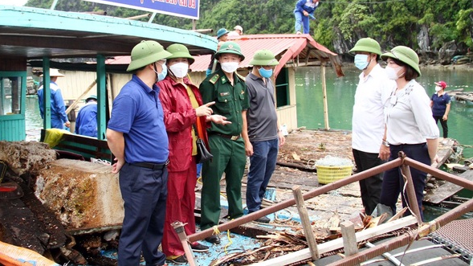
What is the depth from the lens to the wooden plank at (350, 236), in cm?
270.3
